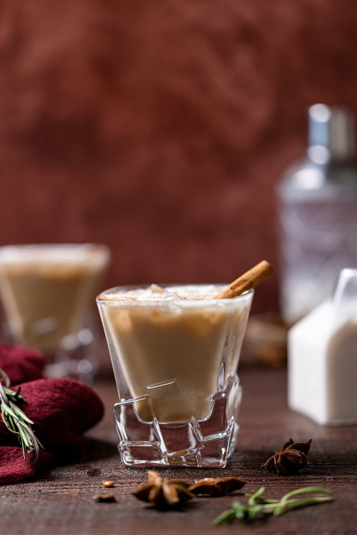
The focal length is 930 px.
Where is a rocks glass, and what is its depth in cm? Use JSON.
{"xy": [175, 375], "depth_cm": 50.1}
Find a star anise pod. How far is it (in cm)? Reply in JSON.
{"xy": [163, 490], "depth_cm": 45.2}
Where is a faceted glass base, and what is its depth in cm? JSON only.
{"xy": [178, 435], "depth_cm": 50.8}
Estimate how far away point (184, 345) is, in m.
0.498
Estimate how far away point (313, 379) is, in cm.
59.6
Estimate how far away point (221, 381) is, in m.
0.509
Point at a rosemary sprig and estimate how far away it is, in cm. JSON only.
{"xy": [271, 504], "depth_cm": 44.9}
